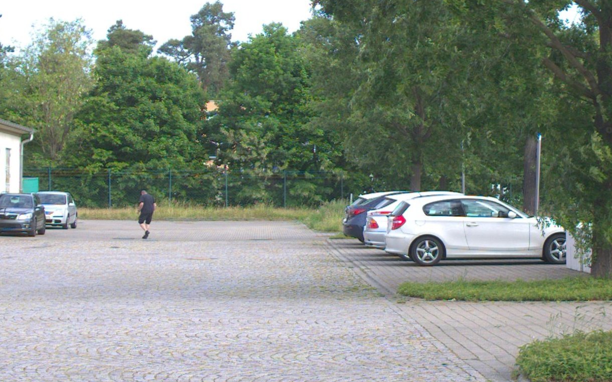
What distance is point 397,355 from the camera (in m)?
15.8

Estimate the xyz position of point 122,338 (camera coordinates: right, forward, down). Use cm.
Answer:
(-184, 1722, 148)

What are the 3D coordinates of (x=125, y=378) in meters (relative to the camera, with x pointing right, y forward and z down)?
(-1.45, 13.73, 1.49)

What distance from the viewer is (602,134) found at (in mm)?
24172

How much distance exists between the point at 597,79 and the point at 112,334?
11370mm

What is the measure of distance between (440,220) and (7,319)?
1559cm

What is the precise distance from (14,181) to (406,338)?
52.7 metres

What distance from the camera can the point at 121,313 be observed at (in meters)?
21.0

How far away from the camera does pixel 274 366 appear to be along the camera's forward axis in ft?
48.2

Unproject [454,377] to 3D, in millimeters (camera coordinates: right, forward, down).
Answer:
(1185, 13703, 1480)

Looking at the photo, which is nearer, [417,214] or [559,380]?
[559,380]

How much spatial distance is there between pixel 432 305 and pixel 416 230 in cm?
1225

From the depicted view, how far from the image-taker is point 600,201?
23.8m

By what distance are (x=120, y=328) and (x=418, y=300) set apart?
615cm

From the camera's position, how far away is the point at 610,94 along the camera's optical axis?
963 inches

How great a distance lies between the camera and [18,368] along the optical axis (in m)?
14.6

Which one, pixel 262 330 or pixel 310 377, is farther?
pixel 262 330

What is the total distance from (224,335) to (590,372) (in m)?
5.51

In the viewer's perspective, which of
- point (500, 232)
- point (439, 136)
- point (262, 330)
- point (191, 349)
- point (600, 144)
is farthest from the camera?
point (439, 136)

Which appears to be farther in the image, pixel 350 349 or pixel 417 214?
pixel 417 214

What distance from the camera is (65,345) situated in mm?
16562

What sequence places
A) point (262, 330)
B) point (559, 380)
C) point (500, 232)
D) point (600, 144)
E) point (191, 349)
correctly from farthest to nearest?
point (500, 232) > point (600, 144) > point (262, 330) > point (191, 349) > point (559, 380)

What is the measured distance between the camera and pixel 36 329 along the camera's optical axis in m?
18.6
